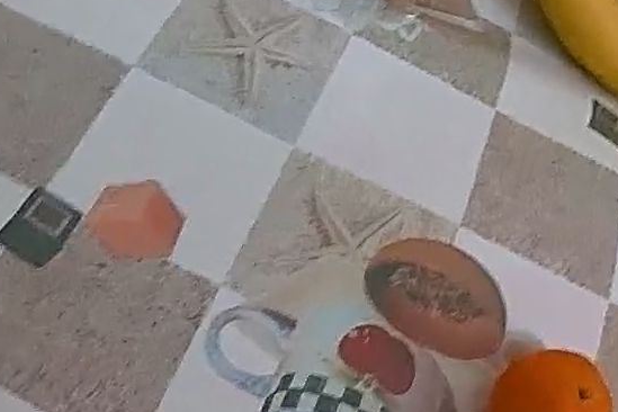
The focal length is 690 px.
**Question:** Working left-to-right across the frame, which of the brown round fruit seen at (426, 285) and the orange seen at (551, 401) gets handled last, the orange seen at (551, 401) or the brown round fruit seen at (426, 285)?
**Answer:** the orange

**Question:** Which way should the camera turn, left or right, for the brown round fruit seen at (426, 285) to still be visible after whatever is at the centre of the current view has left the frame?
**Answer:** right

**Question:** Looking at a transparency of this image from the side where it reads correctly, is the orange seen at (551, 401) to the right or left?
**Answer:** right

